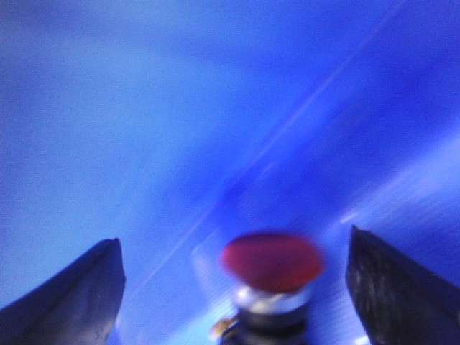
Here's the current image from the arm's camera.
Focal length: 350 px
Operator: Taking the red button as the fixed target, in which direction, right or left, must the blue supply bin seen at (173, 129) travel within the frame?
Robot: right
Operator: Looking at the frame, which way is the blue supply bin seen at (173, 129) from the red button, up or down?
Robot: up
